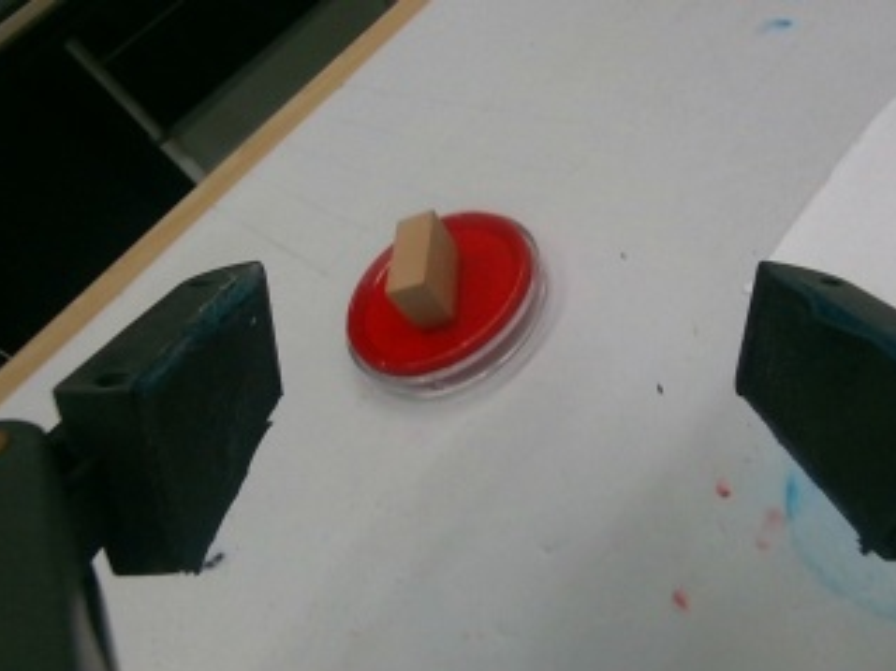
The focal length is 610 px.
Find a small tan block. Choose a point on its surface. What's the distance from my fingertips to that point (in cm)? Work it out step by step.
Where the fingertips would meet: pixel (504, 310), depth ≈ 10.8 cm
Small tan block: pixel (425, 265), depth ≈ 20.0 cm
Ahead = object depth − fingertip depth = 20.0 − 10.8 = 9.2 cm
Right of the fingertips ≈ -2.2 cm
Down from the fingertips ≈ -1.9 cm
Distance = √(ahead² + right² + down²) = √(9.2² + (-2.2)² + (-1.9)²) = 9.6 cm
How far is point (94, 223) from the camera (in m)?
1.578
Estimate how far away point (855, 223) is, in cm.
18.3
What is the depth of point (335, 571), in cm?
19.1
